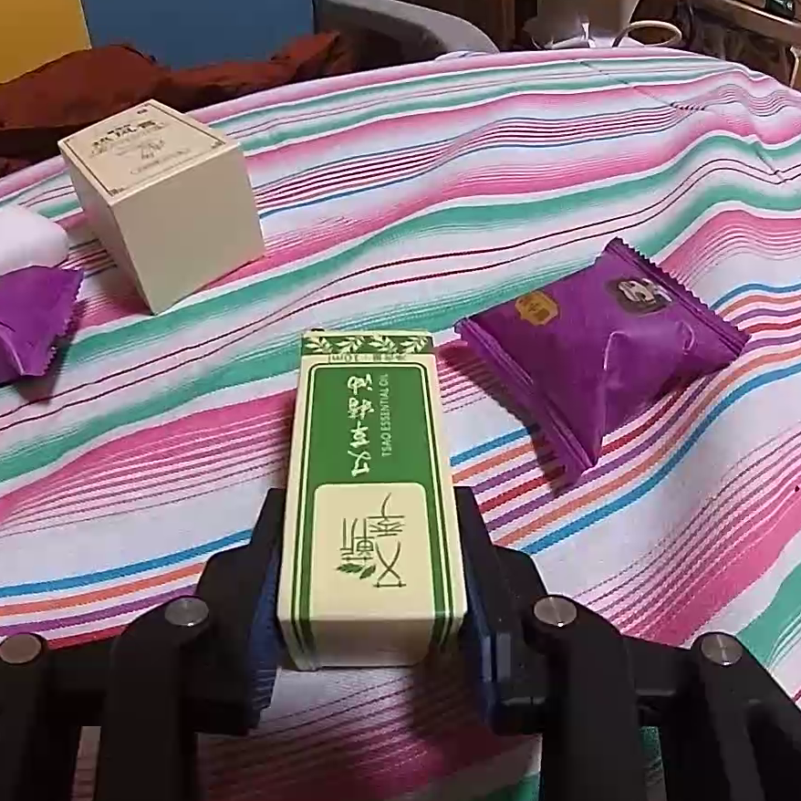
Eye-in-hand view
width of the green-and-cream box? Use a full sentence. -> For the green-and-cream box, the width is 3.0 centimetres.
Quick one: depth of the green-and-cream box? Use a full sentence. -> The green-and-cream box sits 8.7 centimetres from the camera.
Which of these two is further from the camera: the purple snack packet at pixel column 599, row 342, the cream carton at pixel column 164, row 190? Use a full sentence. -> Between the purple snack packet at pixel column 599, row 342 and the cream carton at pixel column 164, row 190, the one lying at greater depth is the cream carton.
